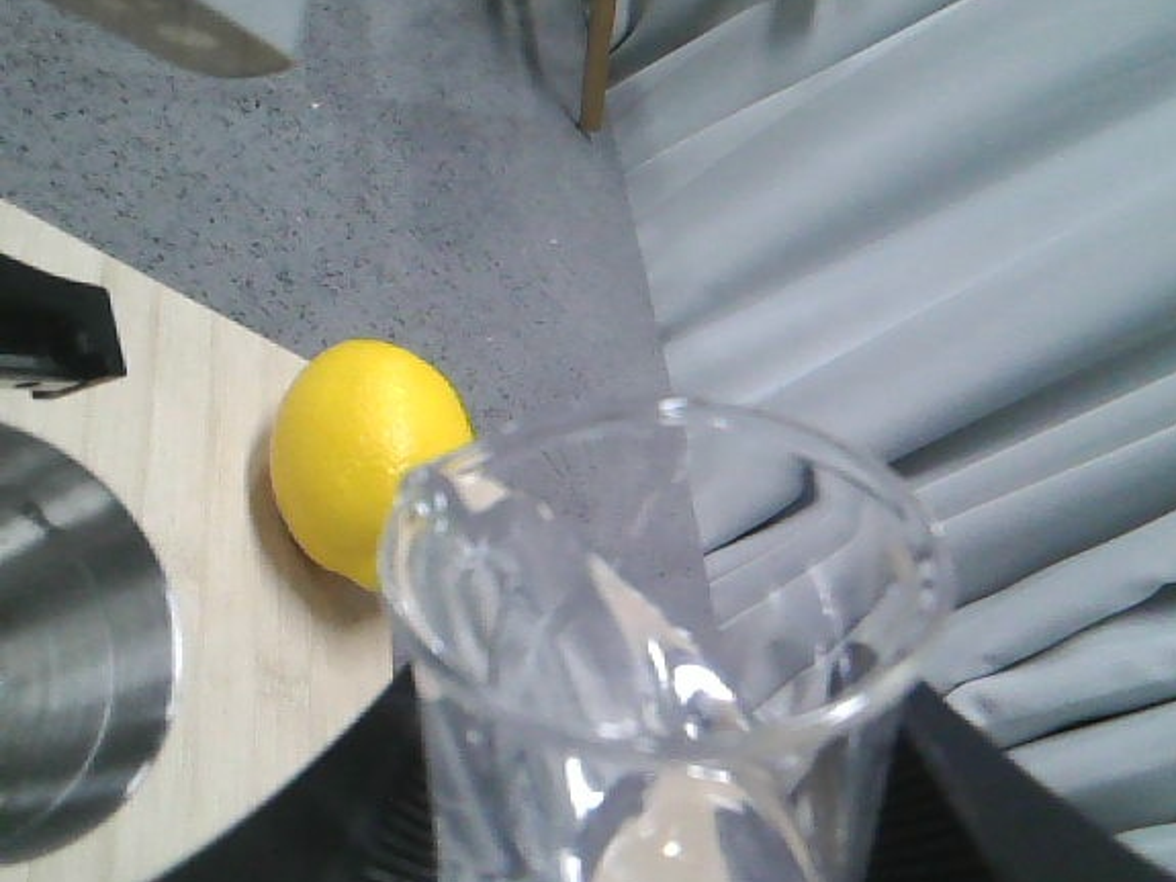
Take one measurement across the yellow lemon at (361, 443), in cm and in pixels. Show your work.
Actual span ~ 7.4 cm
Endpoints: (300, 544), (416, 354)
Apparent span = sqrt((416 - 300)**2 + (544 - 354)**2) = 223 px
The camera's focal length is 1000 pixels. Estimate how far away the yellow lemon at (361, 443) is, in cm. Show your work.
Depth = focal length * actual span / apparent span = 1000 * 7.4 / 223 = 33.2 cm
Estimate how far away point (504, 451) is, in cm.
11.7
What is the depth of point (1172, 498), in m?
0.55
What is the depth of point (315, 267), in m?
0.45
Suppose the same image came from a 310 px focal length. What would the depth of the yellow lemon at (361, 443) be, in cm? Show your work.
Depth = focal length * actual span / apparent span = 310 * 7.4 / 223 = 10.3 cm
